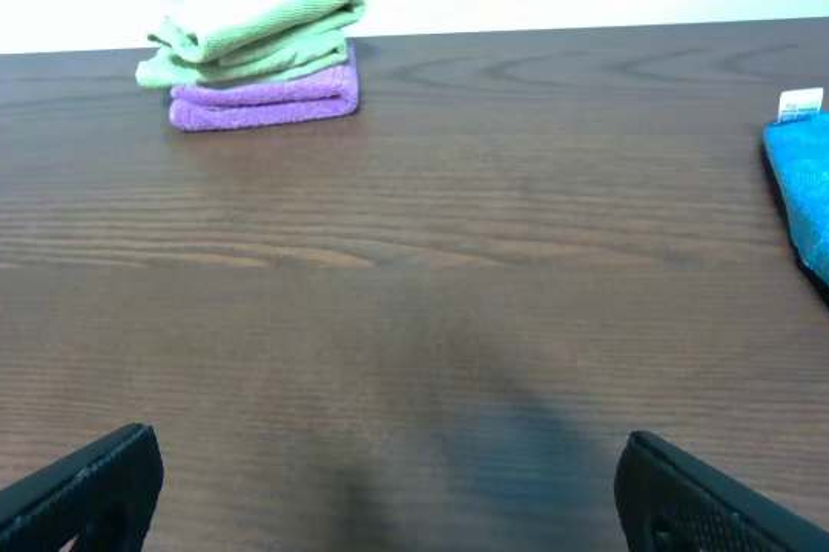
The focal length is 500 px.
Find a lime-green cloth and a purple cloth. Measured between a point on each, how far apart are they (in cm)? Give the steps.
Lime-green cloth: pixel (280, 40), depth ≈ 40.2 cm
Purple cloth: pixel (317, 97), depth ≈ 40.4 cm
Gap across the image ≈ 5.5 cm
Depth gap = 40.4 - 40.2 = 0.2 cm
Straight-line distance = sqrt(gap across the image^2 + depth gap^2) = sqrt(5.5^2 + 0.2^2) = 5.5 cm
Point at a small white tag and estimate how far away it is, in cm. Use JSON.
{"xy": [799, 100], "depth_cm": 35.7}
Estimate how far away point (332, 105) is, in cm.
40.7
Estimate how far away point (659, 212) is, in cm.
30.2
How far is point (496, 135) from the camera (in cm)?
37.7
